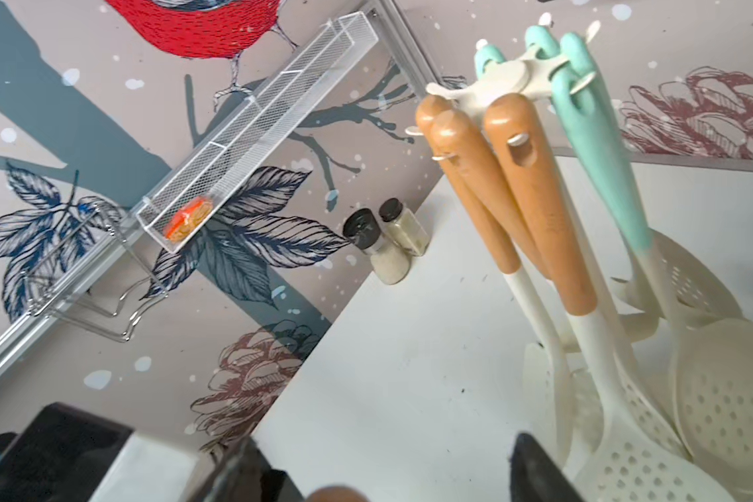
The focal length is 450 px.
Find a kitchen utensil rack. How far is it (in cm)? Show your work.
Position in the image: (219, 165)
Opposite edges: (150, 236), (363, 12)
Apparent span = √((363 − 150)² + (236 − 12)²) = 309 px
True span ≈ 46.2 cm
Depth = focal length × true span ÷ apparent span = 450 × 46.2 ÷ 309 = 67.3 cm
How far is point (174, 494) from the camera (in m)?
0.11
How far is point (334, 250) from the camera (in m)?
0.88
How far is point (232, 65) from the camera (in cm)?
72.5
